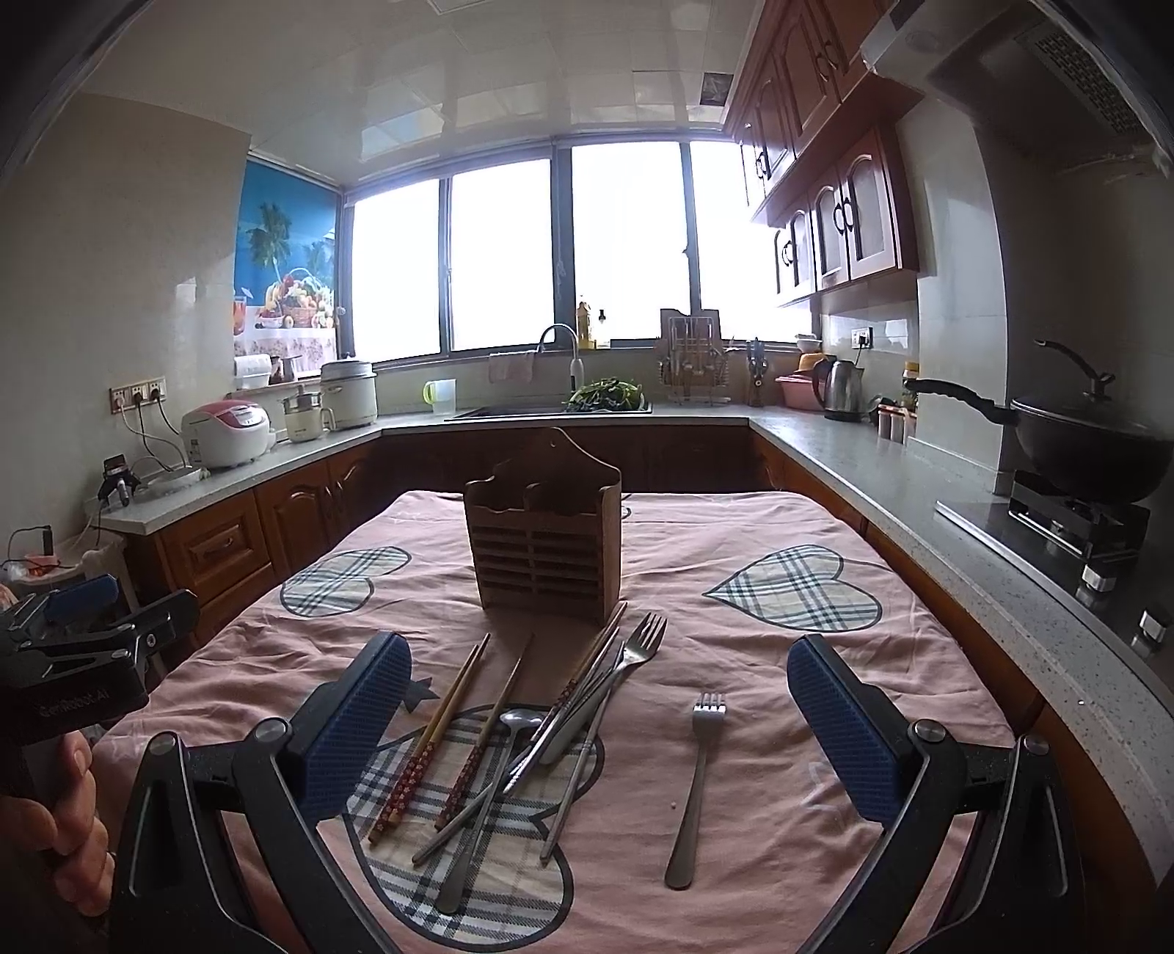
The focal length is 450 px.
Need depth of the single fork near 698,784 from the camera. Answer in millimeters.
roughly 245mm
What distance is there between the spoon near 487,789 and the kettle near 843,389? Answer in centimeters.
roughly 163.5cm
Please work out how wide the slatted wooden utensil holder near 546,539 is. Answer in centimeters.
roughly 15.6cm
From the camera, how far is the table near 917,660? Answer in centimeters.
roughly 31.9cm
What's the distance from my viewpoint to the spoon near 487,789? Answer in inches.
roughly 9.6in
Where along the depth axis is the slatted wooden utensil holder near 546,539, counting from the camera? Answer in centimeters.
roughly 42.8cm
